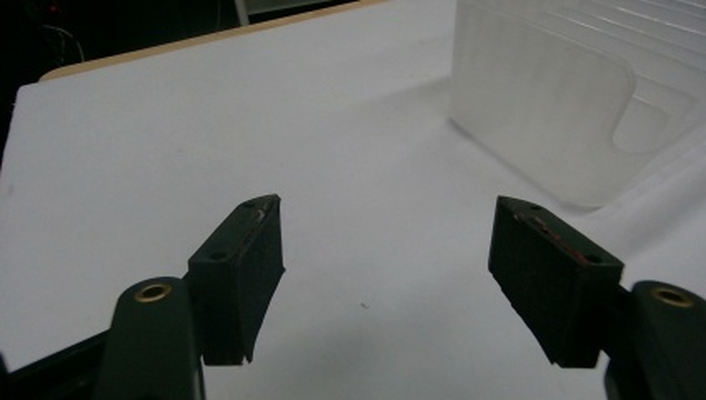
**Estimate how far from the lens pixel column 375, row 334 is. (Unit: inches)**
It's about 6.8 inches away.

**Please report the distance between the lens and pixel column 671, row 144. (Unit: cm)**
It's about 18.4 centimeters away.

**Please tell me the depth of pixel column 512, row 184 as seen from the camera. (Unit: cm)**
Its depth is about 23.8 centimeters.

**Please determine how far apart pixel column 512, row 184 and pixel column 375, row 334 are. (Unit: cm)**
It comes to 13.6 centimeters.

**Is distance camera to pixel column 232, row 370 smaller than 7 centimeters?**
nope

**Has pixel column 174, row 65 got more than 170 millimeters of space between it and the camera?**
yep

